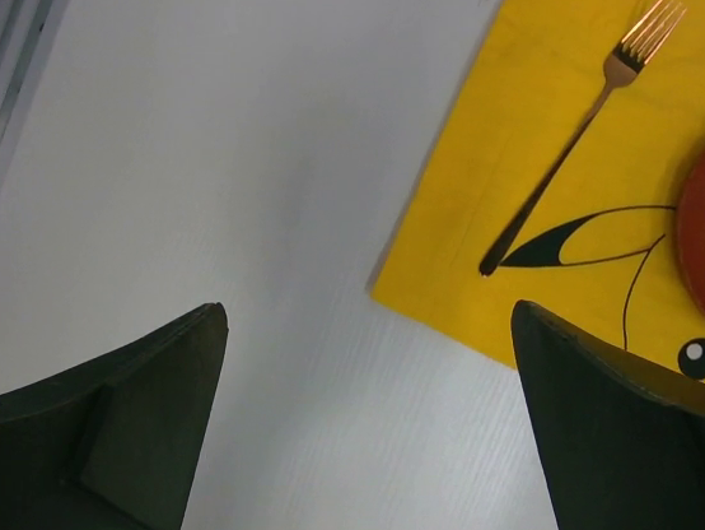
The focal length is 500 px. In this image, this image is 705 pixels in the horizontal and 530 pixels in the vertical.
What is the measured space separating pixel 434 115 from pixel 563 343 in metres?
0.244

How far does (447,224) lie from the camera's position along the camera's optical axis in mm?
326

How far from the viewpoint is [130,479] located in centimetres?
9.4

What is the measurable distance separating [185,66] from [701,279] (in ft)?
1.211

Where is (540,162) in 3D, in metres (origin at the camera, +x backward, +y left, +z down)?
(-0.325, -0.125, -0.068)

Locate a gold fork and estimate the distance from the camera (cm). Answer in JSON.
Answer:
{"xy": [580, 138], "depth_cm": 32.4}

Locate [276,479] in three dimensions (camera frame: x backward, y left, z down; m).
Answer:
(-0.336, 0.050, 0.143)

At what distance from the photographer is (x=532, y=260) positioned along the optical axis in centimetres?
32.8

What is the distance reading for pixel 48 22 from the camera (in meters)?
0.324

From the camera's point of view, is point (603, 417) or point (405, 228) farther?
point (405, 228)

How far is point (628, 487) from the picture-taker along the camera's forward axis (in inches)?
3.26

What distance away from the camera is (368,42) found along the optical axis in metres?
0.322

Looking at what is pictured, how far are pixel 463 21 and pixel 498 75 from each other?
4.3 cm

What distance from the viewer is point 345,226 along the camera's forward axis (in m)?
0.327

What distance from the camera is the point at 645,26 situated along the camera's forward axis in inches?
12.60

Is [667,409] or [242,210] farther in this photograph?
[242,210]

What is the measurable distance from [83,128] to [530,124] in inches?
11.59

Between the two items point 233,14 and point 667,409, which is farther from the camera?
point 233,14
